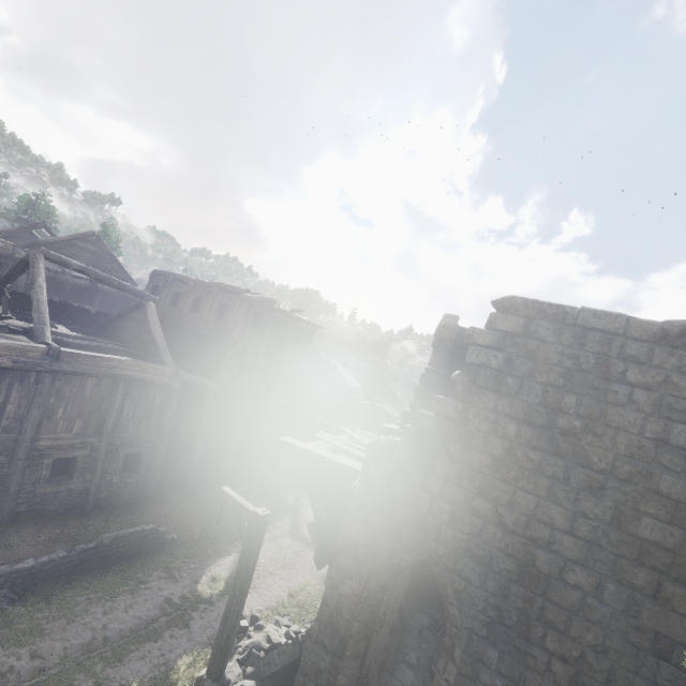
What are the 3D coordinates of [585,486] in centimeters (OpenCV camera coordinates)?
(442, 260, 624)

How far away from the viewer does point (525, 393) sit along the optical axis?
6840 mm

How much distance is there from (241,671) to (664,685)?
348 inches

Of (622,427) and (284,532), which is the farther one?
(284,532)

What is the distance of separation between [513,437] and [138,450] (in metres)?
14.4

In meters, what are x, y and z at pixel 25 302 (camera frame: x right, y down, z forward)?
(-15.48, -1.96, 16.70)

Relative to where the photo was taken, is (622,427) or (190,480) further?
(190,480)

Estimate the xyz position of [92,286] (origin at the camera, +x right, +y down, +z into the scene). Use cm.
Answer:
(-1887, -424, 2586)

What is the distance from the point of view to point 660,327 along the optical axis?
612 cm

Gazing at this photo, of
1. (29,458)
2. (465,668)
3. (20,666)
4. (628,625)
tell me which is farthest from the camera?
(29,458)

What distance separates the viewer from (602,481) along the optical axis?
6145 mm

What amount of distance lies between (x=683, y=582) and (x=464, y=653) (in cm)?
395

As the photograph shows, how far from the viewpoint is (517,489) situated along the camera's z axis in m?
6.66

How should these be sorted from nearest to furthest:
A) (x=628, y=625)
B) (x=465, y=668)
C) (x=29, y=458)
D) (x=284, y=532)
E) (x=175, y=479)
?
(x=628, y=625), (x=465, y=668), (x=29, y=458), (x=284, y=532), (x=175, y=479)

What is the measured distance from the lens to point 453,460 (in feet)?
23.6

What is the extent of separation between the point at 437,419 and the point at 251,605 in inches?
363

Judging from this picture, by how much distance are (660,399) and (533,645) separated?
4.97 meters

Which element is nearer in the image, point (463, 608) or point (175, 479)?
point (463, 608)

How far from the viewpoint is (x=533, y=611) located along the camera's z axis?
6.29 m

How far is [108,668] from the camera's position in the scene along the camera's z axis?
7.80 metres

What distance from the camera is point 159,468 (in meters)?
15.4

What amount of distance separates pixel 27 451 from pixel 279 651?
1007cm

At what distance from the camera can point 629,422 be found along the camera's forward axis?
6.11 meters
